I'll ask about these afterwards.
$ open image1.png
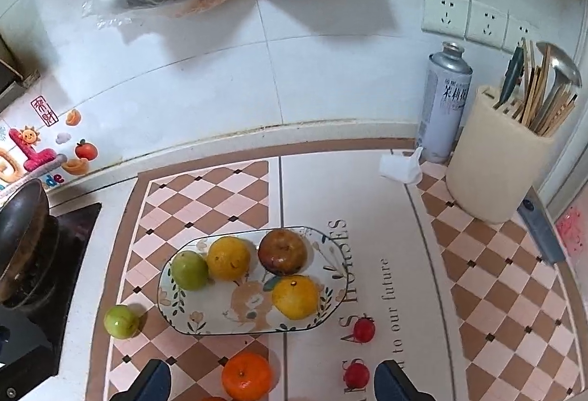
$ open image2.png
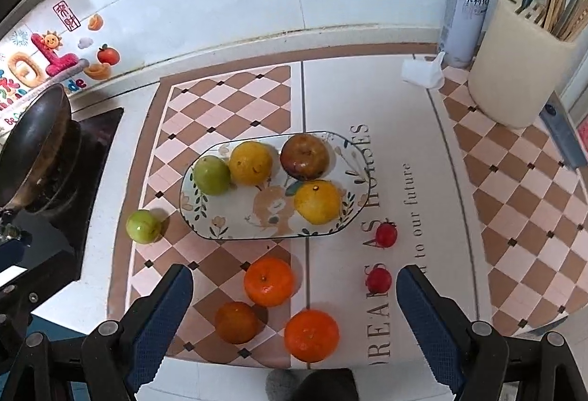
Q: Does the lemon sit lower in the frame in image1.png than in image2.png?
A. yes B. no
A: A. yes
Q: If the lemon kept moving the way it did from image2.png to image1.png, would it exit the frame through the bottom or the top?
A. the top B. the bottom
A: B. the bottom
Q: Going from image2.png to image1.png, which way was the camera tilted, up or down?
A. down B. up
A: B. up
